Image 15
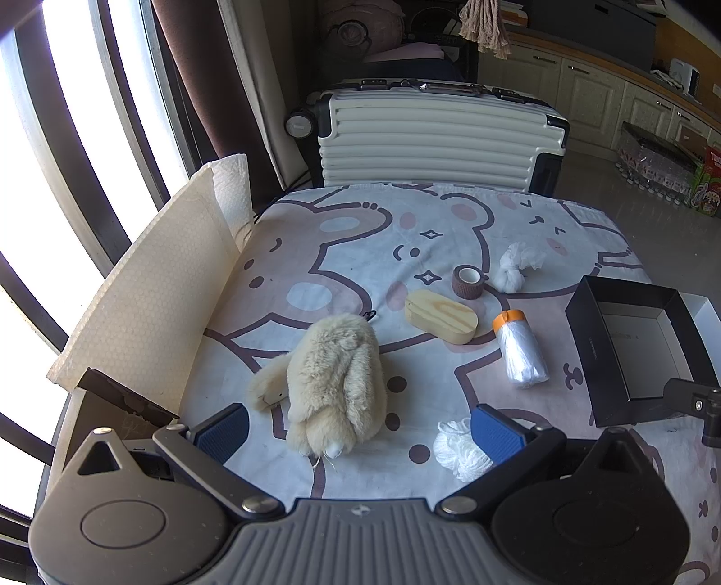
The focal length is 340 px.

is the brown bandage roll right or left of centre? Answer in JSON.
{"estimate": "right"}
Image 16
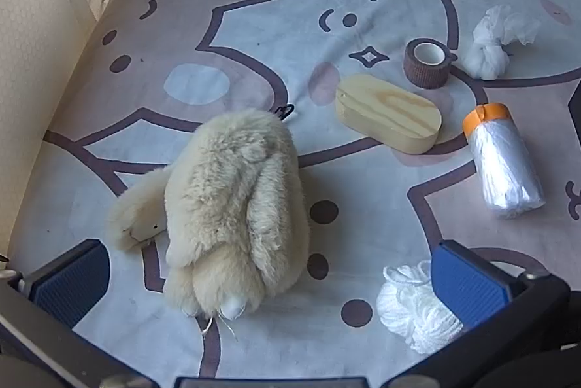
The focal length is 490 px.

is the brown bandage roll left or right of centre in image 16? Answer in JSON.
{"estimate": "right"}
